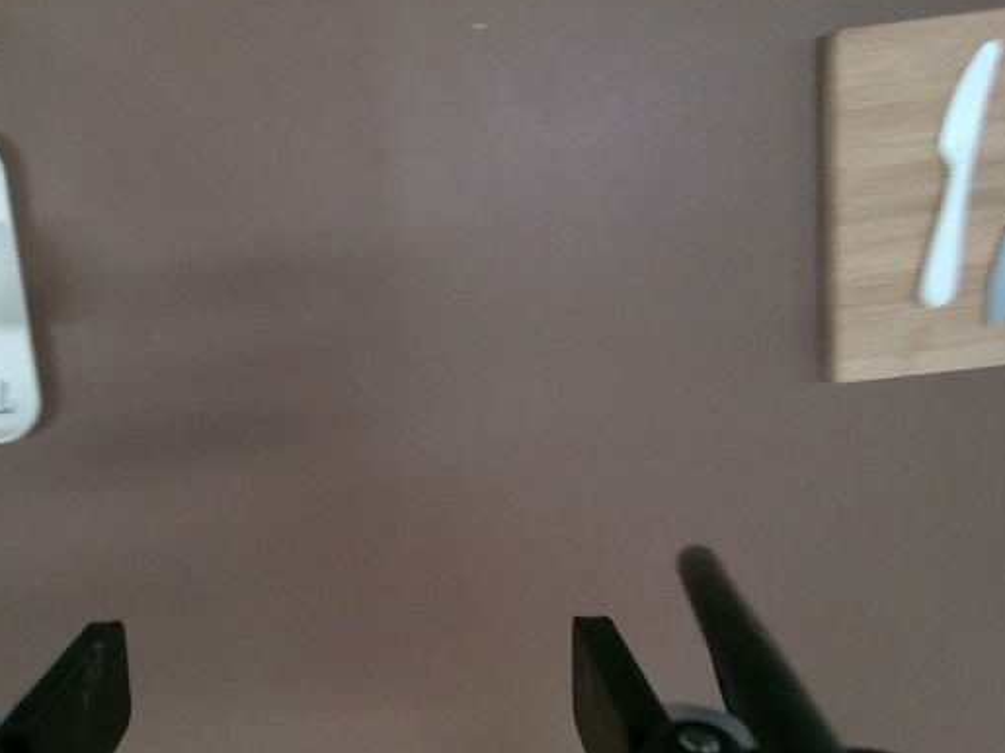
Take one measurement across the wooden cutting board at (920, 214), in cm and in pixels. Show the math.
True size ≈ 23.7 cm
Opposite edges: (920, 22), (920, 373)
Size in the image = 373 − 22 = 351 px
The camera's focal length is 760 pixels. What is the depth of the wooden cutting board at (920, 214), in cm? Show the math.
Distance = focal length × true size / size in the image = 760 × 23.7 / 351 = 51.3 cm
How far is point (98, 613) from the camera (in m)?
0.580
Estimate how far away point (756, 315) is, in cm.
53.6
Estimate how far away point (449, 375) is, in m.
0.544
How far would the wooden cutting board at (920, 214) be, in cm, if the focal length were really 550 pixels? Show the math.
Distance = focal length × true size / size in the image = 550 × 23.7 / 351 = 37.1 cm
